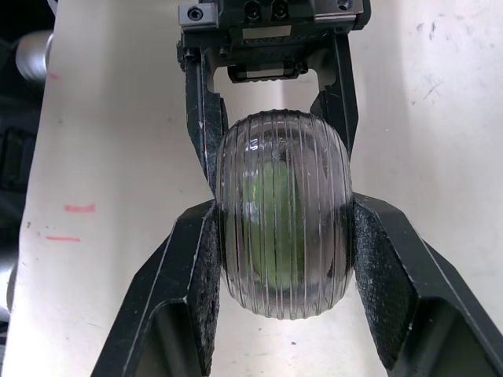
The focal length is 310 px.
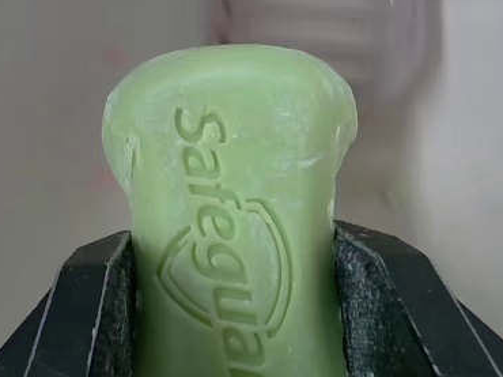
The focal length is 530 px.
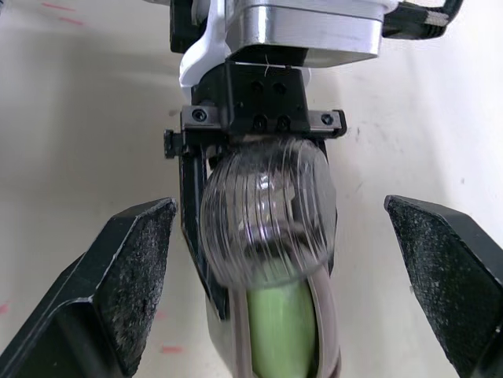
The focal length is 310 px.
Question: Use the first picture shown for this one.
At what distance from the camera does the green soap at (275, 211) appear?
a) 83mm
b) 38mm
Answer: a)

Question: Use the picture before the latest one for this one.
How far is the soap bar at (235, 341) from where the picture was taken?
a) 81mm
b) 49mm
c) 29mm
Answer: a)

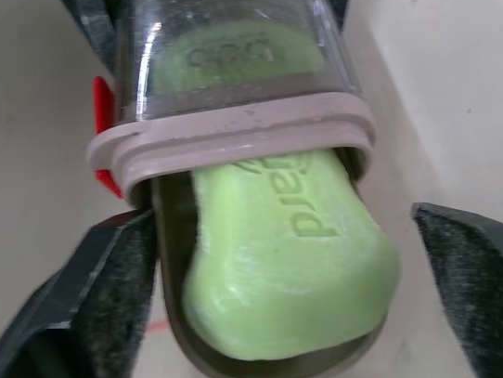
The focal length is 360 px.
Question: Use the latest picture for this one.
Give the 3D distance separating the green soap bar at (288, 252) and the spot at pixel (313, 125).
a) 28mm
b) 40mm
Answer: a)

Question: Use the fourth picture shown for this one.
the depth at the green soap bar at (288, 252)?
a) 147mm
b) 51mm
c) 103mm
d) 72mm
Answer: d)

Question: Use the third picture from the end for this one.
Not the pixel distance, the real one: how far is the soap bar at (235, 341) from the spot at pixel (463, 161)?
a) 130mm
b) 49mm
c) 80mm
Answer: c)

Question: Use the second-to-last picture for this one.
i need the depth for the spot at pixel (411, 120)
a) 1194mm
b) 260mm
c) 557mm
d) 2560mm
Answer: b)

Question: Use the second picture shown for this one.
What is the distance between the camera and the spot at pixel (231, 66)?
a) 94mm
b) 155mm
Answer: a)

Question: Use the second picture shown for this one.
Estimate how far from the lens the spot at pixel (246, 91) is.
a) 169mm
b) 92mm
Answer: b)

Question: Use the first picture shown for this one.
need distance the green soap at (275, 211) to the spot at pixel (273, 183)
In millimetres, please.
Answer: 8mm

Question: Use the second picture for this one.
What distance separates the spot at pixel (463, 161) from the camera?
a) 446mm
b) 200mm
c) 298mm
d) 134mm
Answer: d)

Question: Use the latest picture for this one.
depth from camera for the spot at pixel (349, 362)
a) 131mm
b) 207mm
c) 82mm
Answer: c)

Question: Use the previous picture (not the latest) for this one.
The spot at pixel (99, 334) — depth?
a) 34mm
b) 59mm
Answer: b)

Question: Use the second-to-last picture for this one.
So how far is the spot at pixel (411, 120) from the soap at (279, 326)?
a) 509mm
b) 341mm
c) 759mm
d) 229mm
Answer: d)

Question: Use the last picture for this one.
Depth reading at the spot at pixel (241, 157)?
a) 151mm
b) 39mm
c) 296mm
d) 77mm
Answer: d)

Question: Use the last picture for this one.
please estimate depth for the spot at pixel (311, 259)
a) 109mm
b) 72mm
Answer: b)

